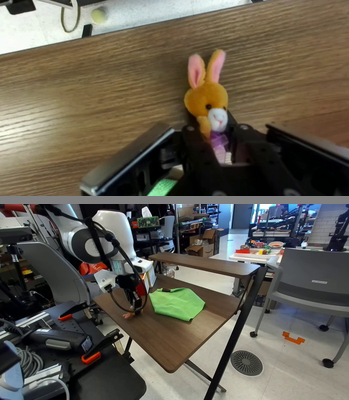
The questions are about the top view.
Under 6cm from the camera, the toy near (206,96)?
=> No.
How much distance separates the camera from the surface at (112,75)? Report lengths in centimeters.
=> 15.6cm from the camera.
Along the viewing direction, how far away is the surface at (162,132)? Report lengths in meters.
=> Estimated at 0.119m.
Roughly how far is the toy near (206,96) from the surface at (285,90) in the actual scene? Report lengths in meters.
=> I get 0.069m.
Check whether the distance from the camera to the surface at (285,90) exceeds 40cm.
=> No.
